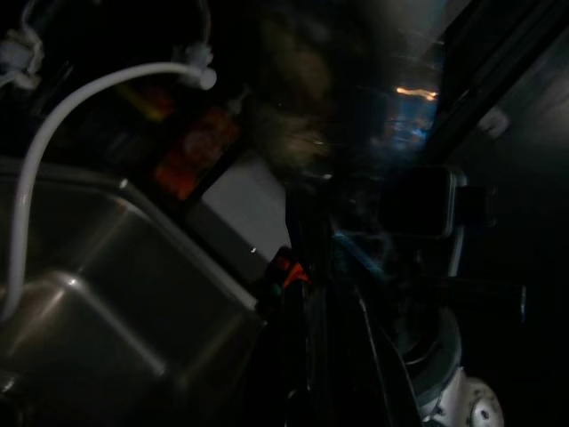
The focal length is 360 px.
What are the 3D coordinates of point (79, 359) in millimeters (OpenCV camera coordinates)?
(-285, 199, 488)

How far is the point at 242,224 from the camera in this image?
0.801 metres

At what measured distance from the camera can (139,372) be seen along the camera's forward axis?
1.721 feet

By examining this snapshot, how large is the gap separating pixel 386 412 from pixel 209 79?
1.381 feet

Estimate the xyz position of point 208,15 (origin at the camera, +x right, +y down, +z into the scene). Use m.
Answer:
(-0.088, -0.219, 0.395)

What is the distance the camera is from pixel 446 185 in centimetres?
19.9

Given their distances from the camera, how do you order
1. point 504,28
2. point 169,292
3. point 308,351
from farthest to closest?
point 504,28, point 169,292, point 308,351

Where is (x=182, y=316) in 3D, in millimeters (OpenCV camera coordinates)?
(-159, 154, 542)

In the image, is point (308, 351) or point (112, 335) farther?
point (112, 335)

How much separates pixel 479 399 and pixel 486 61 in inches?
29.63

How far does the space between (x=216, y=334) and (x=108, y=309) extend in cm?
17.0

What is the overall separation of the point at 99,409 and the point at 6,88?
0.391m

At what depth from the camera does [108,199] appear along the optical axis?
514mm

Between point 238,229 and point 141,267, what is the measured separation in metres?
0.286

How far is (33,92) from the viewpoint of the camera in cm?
35.7

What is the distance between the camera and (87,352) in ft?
1.640

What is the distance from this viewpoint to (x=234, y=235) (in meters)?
0.781

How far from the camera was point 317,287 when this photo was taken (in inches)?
3.80

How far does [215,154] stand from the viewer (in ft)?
2.190

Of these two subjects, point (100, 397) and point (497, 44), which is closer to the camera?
point (100, 397)

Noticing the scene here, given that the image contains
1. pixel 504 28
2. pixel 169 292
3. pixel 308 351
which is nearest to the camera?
pixel 308 351

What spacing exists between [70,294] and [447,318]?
1.787 ft
